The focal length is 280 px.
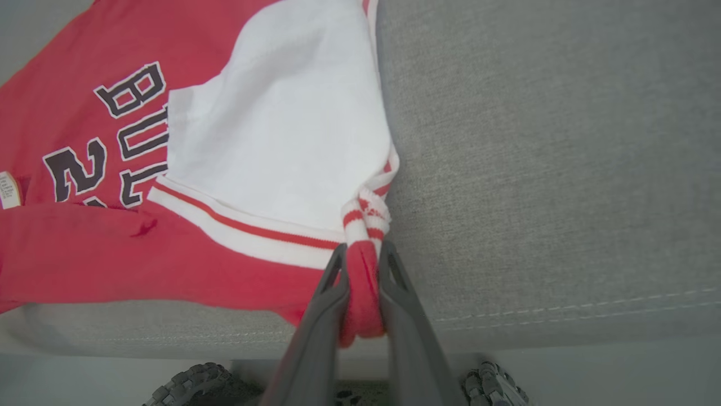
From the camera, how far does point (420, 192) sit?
12.7 centimetres

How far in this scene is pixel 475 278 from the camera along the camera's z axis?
0.129 meters

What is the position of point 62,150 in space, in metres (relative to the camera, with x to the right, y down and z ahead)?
(-0.230, -0.058, 0.205)

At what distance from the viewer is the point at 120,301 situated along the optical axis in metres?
0.210

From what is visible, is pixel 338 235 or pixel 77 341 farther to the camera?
pixel 77 341

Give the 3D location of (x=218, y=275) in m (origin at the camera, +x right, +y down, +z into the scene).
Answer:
(-0.079, 0.028, 0.156)

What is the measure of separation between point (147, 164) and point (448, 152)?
0.182 metres

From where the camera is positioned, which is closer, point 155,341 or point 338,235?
point 338,235

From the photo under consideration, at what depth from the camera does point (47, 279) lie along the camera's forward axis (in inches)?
8.28

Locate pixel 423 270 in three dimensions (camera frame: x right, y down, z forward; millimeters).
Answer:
(31, 22, 134)

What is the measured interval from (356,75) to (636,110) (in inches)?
4.46

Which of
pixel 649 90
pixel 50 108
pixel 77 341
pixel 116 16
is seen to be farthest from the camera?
pixel 77 341

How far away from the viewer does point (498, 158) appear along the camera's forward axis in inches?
4.57

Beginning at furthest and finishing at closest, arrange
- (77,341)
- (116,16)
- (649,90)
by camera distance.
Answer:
(77,341) > (116,16) > (649,90)

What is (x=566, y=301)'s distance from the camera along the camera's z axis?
0.121 m

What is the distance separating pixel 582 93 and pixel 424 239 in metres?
0.086

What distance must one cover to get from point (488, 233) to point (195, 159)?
15.8 centimetres

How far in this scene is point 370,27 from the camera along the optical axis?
12.3 cm

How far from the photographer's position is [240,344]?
0.184m

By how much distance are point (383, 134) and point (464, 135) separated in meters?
0.035

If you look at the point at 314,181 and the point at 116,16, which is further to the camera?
the point at 116,16

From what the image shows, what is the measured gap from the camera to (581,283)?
4.61 inches

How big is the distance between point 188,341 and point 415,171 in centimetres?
19.7
